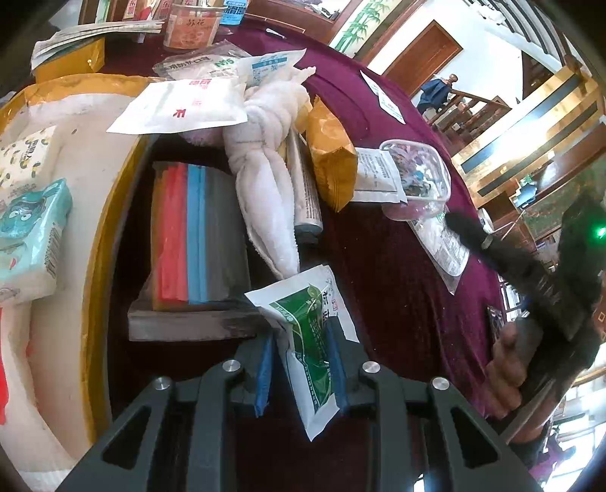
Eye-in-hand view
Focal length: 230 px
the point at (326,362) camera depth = 11 centimeters
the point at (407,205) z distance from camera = 18 centimeters
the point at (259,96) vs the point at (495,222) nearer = the point at (259,96)
